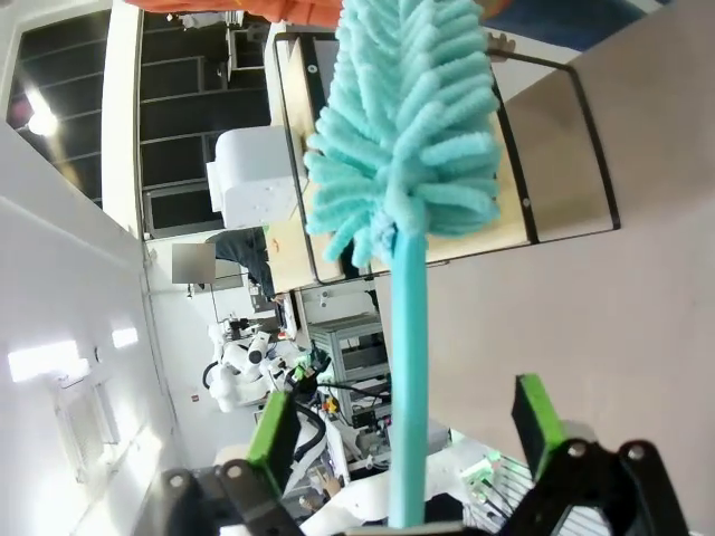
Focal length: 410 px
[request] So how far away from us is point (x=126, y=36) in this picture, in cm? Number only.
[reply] 427.9
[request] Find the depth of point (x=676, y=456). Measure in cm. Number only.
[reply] 32.4
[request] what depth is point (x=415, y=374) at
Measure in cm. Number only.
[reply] 12.3
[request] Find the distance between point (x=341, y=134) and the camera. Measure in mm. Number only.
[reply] 138
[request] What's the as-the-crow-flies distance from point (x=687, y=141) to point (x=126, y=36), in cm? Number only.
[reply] 614.1
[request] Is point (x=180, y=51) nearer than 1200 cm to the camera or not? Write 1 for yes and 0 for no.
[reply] 1
